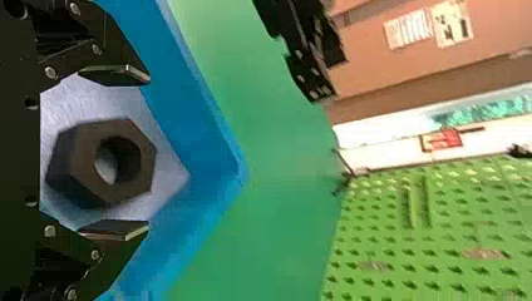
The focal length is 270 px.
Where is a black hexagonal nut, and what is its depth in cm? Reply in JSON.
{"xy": [74, 178], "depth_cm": 24.2}
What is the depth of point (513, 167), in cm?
83.4
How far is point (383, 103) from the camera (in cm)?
230.8
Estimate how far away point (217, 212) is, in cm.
31.3
